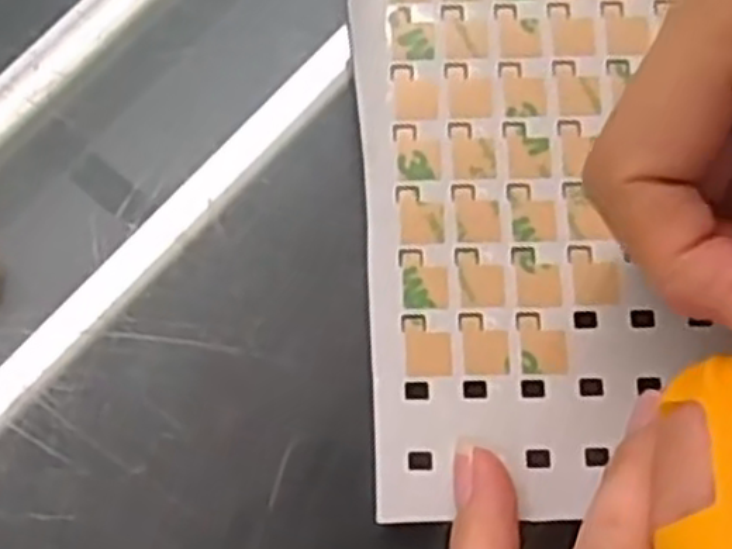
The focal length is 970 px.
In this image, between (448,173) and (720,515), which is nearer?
(720,515)

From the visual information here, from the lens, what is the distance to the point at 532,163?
0.22 m

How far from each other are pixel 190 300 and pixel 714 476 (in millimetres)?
725

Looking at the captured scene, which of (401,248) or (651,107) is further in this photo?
(401,248)

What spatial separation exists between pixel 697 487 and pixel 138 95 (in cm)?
92.6

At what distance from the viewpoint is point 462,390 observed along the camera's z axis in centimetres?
20.1

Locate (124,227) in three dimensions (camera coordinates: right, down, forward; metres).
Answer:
(-0.258, -0.049, 1.031)

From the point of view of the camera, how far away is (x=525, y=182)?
219mm

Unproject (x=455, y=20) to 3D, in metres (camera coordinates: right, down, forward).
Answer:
(0.020, -0.056, 0.232)

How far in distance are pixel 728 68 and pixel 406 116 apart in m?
0.08

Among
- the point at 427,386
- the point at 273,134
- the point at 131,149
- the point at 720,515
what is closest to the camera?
the point at 720,515

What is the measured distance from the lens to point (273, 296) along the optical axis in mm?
874

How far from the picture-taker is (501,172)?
0.720ft

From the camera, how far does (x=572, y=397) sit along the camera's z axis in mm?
203

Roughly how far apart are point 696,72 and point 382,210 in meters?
0.07

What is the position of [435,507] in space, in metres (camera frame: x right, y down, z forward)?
(0.014, 0.047, 0.192)

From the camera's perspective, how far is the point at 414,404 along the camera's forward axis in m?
0.20

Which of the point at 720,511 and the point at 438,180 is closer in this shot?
the point at 720,511

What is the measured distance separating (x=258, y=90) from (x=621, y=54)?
85.3 cm

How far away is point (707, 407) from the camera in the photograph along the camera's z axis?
0.17 m

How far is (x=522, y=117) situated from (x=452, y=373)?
0.200 ft

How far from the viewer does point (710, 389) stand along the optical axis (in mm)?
173

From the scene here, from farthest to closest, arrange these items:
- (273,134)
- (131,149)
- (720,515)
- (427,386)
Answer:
(131,149) → (273,134) → (427,386) → (720,515)
